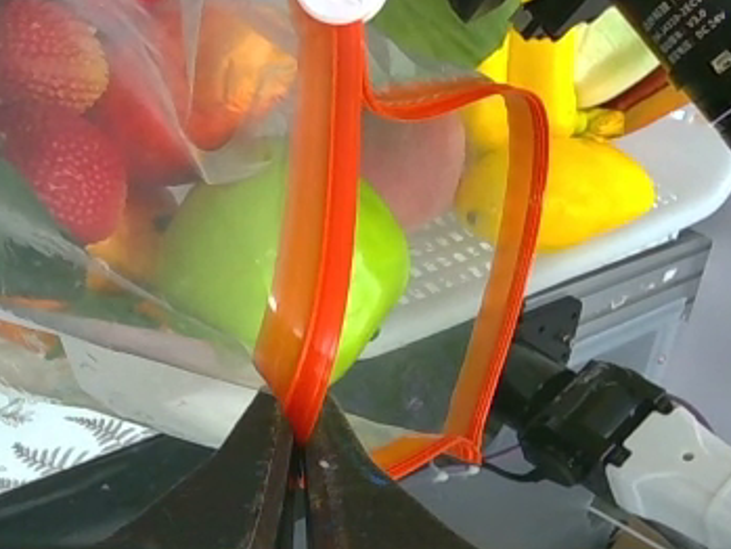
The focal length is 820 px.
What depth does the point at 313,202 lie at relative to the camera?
0.117 metres

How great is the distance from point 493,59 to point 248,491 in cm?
36.6

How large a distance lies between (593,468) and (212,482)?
1.574 ft

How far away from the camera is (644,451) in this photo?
1.711ft

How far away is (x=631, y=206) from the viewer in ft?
1.501

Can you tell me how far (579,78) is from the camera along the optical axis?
1.550 ft

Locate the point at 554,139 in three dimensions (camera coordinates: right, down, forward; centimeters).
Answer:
(10.1, -7.3, 45.6)

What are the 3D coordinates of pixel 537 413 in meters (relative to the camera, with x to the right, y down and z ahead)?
(0.119, 0.097, 0.580)

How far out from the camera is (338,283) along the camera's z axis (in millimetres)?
118

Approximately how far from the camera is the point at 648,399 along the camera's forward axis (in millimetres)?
547

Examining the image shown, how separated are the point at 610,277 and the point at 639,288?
57mm

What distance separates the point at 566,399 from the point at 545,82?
0.746ft

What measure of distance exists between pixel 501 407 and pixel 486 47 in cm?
32.4

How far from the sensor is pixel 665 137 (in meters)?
0.565

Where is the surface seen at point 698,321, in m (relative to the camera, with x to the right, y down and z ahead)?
(0.331, 0.048, 0.842)

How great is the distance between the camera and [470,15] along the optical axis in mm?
291

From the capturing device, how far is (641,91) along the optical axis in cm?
51.9
